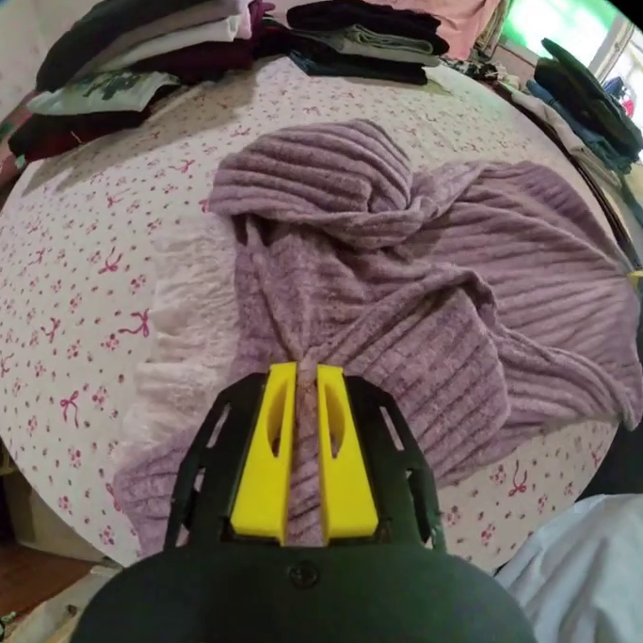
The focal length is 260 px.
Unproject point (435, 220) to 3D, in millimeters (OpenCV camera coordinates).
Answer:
(118, -108, 259)

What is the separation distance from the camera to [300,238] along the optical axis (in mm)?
213

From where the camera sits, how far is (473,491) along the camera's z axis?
6.97 inches

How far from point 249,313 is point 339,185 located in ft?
0.412

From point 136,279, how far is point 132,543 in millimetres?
244

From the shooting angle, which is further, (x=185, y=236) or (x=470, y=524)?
(x=185, y=236)

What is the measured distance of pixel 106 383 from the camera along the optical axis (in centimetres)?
18.1

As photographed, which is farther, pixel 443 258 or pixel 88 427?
pixel 443 258

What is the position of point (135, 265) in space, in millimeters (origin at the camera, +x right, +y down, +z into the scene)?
(-185, -63, 227)

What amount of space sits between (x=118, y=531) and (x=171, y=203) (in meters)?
0.334

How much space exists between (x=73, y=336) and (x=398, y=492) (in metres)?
0.302

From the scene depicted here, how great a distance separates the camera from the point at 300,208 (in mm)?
206

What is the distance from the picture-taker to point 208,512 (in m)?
0.053

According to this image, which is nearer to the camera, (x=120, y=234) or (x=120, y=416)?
(x=120, y=416)

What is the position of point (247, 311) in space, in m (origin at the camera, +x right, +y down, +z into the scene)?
(-0.060, -0.010, 0.211)

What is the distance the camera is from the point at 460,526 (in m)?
0.165

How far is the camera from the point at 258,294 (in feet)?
0.693

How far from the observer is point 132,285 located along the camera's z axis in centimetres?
21.8

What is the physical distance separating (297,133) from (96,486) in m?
0.351

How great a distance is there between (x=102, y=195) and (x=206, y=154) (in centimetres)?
15.3

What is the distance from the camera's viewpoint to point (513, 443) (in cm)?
19.2
